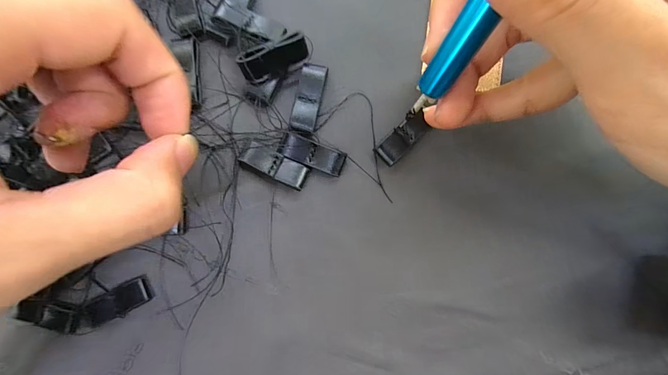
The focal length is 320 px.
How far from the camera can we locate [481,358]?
0.13 meters

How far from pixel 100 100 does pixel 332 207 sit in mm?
88

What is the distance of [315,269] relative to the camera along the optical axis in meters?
0.14

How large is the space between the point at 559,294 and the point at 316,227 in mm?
105

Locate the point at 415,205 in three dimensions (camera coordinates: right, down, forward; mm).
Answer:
(35, 8, 138)

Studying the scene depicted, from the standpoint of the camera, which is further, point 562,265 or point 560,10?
point 562,265

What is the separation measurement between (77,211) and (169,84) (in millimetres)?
42

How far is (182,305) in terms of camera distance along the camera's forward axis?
5.33 inches

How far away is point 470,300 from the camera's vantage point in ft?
0.44

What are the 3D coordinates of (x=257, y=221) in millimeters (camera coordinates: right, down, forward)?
(-33, 14, 136)

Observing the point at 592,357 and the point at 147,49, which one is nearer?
the point at 147,49

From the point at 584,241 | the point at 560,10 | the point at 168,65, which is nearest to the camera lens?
the point at 560,10

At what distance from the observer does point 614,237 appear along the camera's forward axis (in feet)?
0.42

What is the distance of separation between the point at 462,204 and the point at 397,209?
2.7 centimetres

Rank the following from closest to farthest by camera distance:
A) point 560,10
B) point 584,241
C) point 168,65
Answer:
point 560,10 → point 168,65 → point 584,241

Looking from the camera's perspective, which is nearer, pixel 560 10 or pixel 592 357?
pixel 560 10

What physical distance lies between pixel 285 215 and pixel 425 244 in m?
0.06

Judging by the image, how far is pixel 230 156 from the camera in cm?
13.4

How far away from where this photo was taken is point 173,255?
0.14m

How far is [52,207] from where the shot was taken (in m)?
0.07

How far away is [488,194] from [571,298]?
5.5 cm

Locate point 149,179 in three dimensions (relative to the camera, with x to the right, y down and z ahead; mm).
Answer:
(-46, -2, 79)

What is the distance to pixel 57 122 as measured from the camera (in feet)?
0.27
